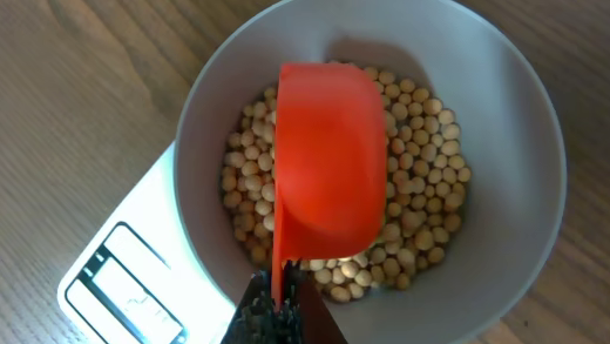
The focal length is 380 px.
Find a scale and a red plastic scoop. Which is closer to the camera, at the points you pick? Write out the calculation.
Scale: pixel (143, 301), depth ≈ 18.9 cm
Red plastic scoop: pixel (331, 159), depth ≈ 9.5 cm
Comparison: 9.5 < 18.9
Closer to the camera: red plastic scoop
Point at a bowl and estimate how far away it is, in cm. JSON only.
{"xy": [391, 26], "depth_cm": 13.5}
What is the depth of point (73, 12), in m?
0.232
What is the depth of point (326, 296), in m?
0.147
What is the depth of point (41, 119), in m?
0.227
